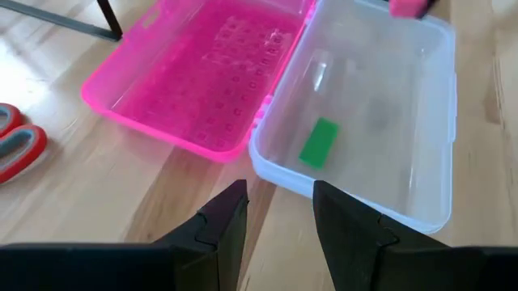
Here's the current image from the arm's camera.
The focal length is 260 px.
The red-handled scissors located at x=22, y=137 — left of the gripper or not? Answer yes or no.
yes

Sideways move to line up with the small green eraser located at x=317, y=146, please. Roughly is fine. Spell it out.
right thirty-four millimetres

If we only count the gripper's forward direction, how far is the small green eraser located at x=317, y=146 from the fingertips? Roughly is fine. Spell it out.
ninety-nine millimetres

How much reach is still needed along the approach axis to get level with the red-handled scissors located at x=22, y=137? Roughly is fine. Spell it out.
ninety-two millimetres

